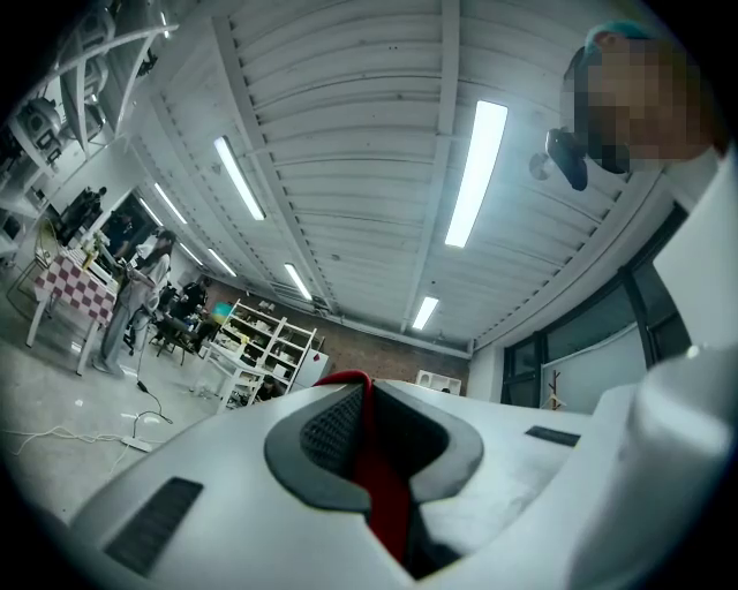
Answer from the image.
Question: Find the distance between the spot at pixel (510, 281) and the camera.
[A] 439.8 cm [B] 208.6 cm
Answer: [B]

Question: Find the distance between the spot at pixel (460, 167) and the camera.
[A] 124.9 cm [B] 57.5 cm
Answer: [A]

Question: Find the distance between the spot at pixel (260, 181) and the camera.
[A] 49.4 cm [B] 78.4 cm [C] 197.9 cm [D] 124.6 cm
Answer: [C]

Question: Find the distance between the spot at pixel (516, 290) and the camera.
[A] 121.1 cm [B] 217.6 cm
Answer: [B]

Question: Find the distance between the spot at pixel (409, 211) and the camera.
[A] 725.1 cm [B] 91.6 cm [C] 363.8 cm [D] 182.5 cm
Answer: [D]

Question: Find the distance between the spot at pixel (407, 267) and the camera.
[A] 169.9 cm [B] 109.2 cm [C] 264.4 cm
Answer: [C]

